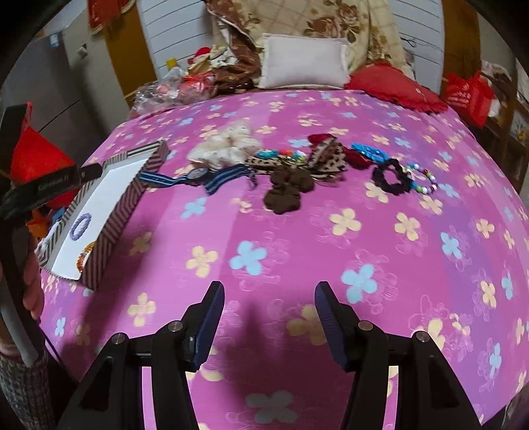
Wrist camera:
Suppose a robot labels objects in order along a horizontal pass, and the blue striped watch gets a later label than the black scrunchie seen at (393, 189). Did it start at the left or right?
Right.
If I tell a helper to swap the black scrunchie seen at (393, 189) with the blue striped watch, in which direction would they carry the black scrunchie seen at (393, 189) across the image, right or left?
Left.
